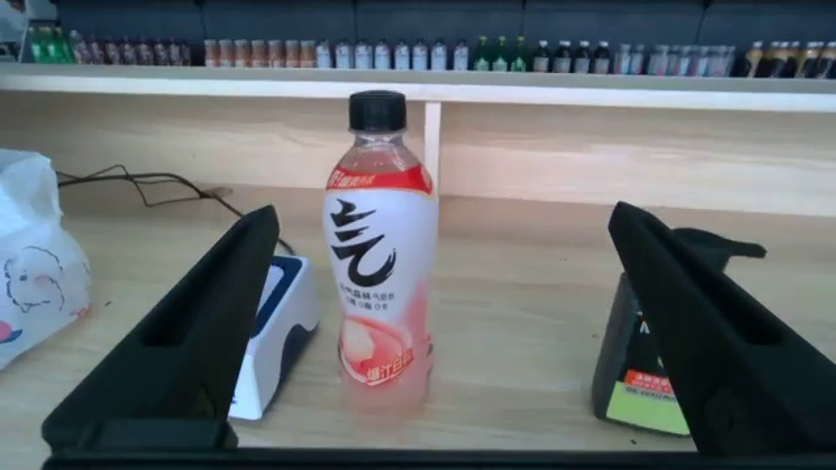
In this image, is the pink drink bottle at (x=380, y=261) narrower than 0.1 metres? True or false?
True
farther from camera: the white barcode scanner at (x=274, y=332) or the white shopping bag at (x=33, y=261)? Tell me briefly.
That would be the white shopping bag.
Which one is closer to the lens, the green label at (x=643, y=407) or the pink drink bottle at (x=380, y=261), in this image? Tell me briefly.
The pink drink bottle, it seems.
